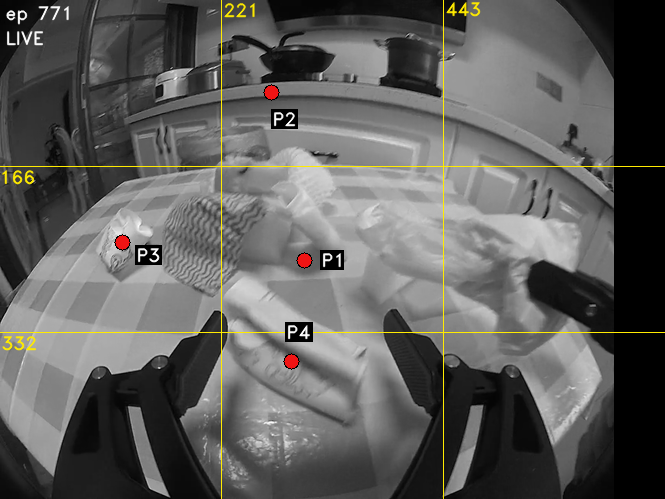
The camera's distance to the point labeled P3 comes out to 0.186 m.
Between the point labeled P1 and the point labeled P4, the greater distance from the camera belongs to the point labeled P1.
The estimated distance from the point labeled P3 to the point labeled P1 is 0.191 m.
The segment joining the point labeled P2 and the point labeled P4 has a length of 0.685 m.
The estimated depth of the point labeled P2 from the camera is 0.560 m.
